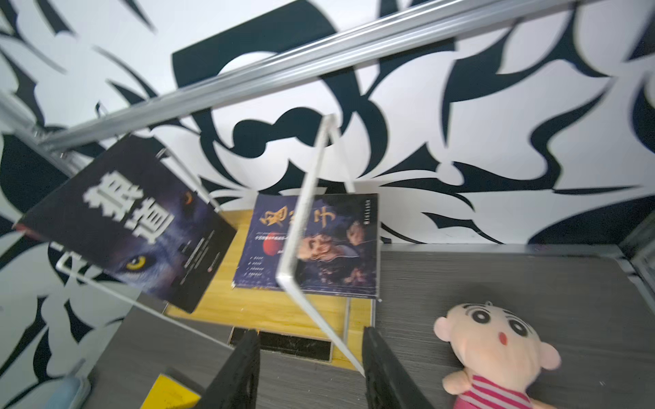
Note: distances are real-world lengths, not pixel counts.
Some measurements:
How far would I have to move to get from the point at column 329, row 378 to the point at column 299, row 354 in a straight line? Approximately 6.9 cm.
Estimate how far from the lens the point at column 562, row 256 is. About 43.1 cm from the camera.
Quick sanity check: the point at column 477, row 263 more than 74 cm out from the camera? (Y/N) N
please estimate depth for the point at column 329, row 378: Estimated at 41.8 cm.
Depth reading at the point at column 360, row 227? 32.9 cm.
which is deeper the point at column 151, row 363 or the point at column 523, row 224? Looks like the point at column 151, row 363.
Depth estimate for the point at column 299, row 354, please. The camera is 41.3 cm from the point at column 299, row 354.
